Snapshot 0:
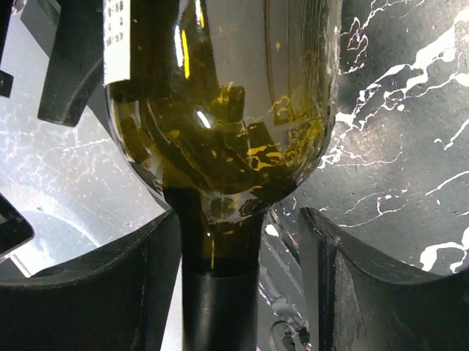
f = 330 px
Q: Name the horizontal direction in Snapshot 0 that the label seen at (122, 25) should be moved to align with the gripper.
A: right
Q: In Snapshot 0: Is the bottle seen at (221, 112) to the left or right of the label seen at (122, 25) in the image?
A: right
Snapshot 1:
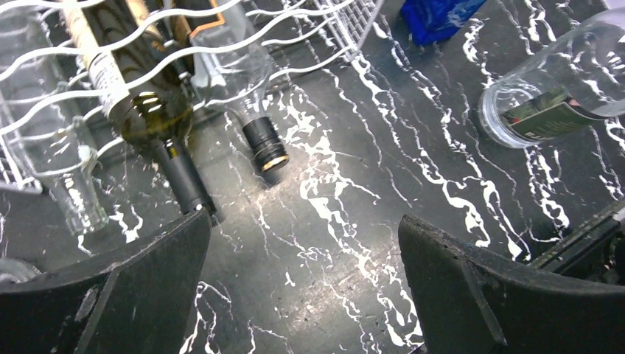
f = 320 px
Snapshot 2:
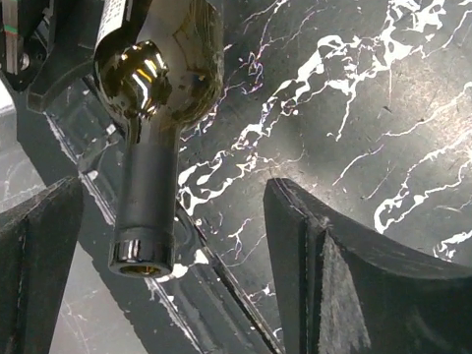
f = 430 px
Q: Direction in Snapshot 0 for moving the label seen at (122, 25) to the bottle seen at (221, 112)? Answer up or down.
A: down
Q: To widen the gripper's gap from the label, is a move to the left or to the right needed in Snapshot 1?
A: left
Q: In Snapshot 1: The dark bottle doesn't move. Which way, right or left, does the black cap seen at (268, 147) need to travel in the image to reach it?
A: left
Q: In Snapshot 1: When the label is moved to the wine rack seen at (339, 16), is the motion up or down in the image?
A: up
